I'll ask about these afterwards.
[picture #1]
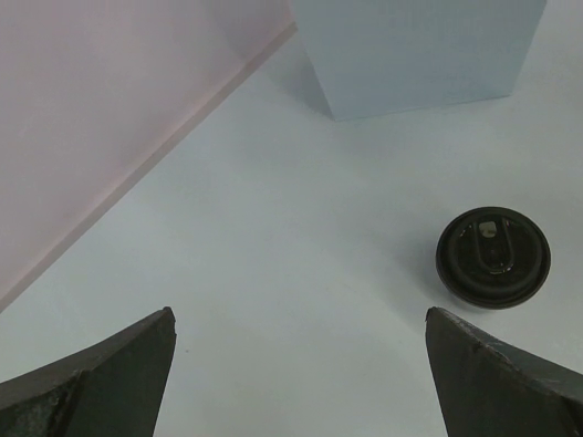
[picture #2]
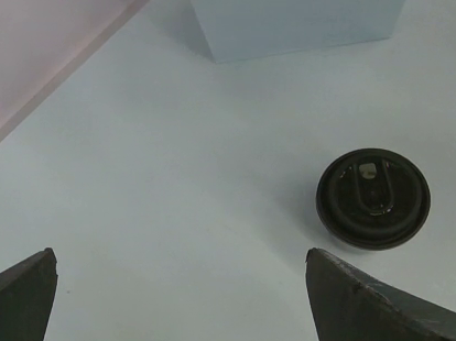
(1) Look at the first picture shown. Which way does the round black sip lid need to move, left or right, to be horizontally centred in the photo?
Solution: left
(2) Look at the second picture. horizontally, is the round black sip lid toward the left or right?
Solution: right
